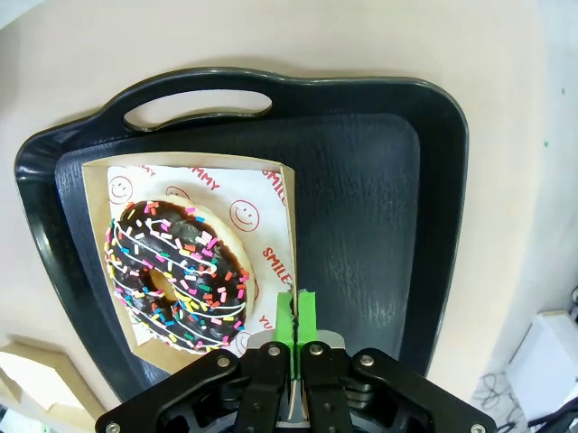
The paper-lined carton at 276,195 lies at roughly 151 millimeters from the camera.
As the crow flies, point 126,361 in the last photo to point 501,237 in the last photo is 340 millimeters.
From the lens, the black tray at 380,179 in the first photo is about 190 millimeters away.
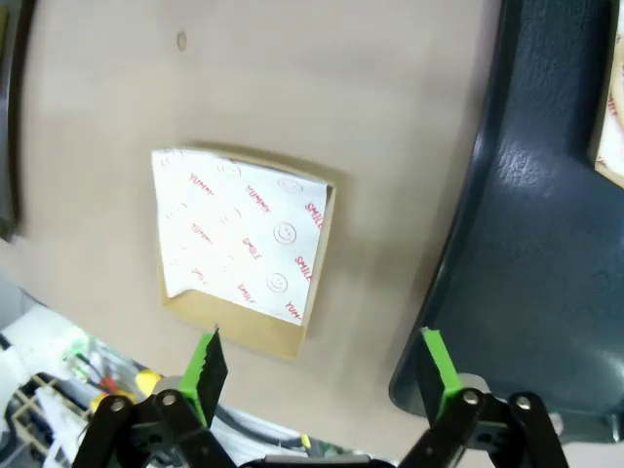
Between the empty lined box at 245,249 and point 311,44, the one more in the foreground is point 311,44.
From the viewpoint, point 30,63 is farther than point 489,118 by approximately 105 millimeters.
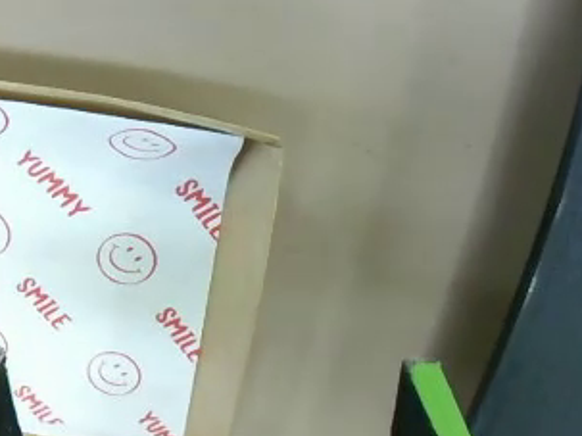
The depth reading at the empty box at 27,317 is 213 millimeters.
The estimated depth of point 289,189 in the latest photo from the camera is 203 millimeters.
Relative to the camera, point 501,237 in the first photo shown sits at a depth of 204 millimeters.
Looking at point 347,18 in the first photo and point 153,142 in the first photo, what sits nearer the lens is point 347,18 in the first photo.
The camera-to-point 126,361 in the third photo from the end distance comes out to 270 millimeters.
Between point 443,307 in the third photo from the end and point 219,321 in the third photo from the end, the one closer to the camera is point 219,321 in the third photo from the end.
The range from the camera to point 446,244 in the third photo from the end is 181 millimeters.
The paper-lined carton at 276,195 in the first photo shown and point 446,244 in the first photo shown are 107 millimeters apart.
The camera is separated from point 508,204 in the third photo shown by 211 millimeters.
